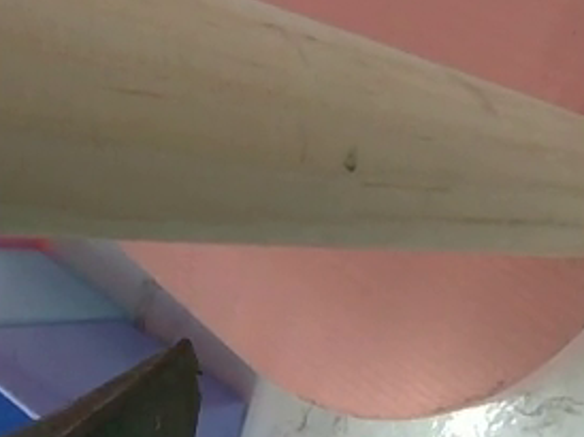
1. What's the spatial distance between the point at <529, 299> and the point at <457, 9>? [inches] Roughly is fine. Digits only.
3
2. the depth at the point at <218, 421>? [inches] Roughly is fine. Digits only.
11
3. Camera-to-point at <529, 299> range? [inches] Roughly is fine. Digits only.
7
